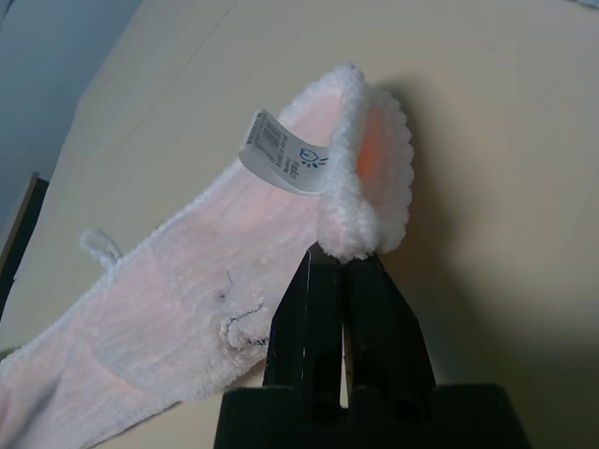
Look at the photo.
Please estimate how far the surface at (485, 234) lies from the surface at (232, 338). 105 millimetres.
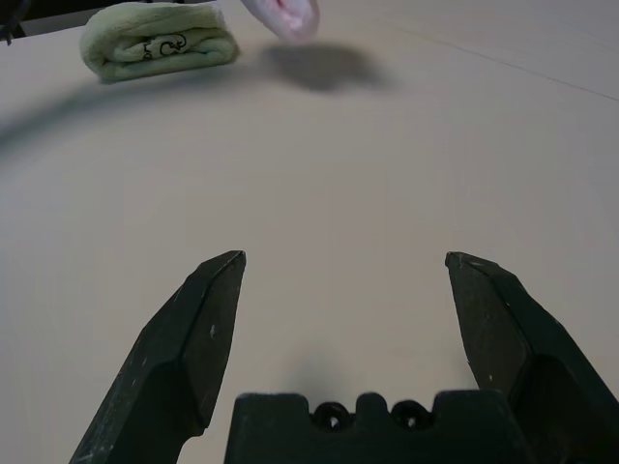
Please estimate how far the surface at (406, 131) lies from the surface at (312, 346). 228 millimetres.
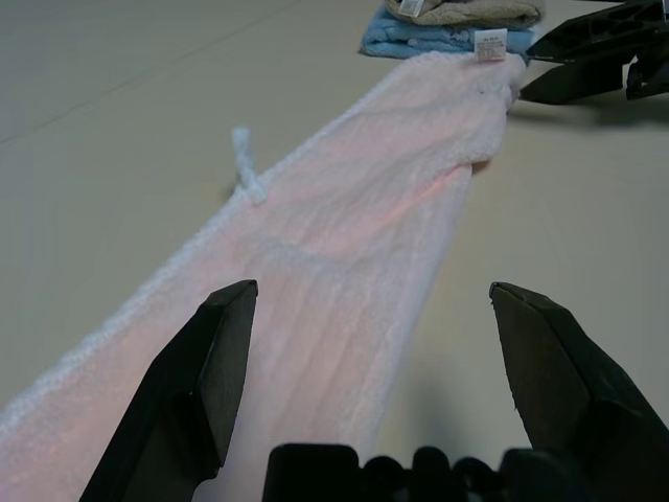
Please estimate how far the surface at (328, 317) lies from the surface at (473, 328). 72 millimetres.
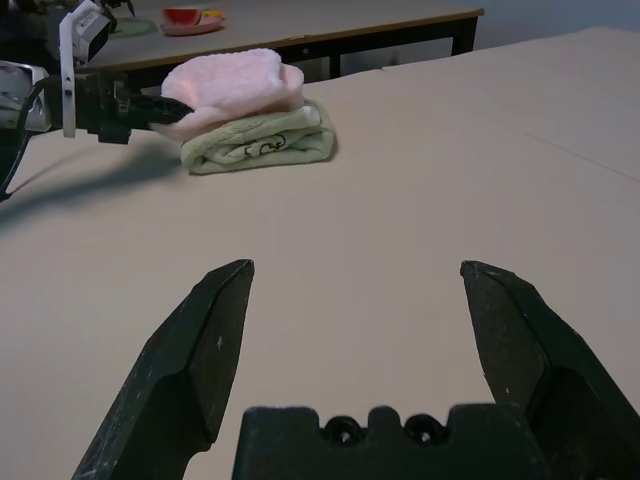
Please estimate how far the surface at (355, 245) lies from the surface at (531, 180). 231 millimetres.
